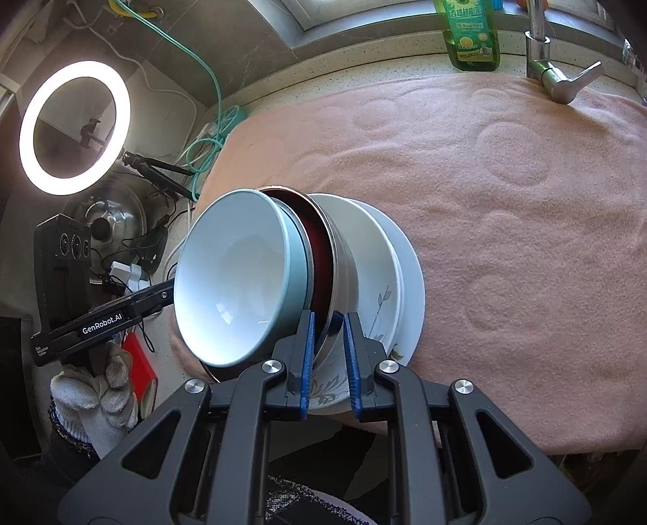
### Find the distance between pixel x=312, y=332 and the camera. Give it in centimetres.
approx. 10.2cm

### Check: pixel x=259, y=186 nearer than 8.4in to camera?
nope

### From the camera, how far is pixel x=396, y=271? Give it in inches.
approx. 6.4in

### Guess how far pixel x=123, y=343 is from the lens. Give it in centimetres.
approx. 49.3cm

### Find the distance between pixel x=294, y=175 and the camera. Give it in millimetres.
approx. 314mm

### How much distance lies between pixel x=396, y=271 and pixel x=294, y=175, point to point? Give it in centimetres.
approx. 20.9cm

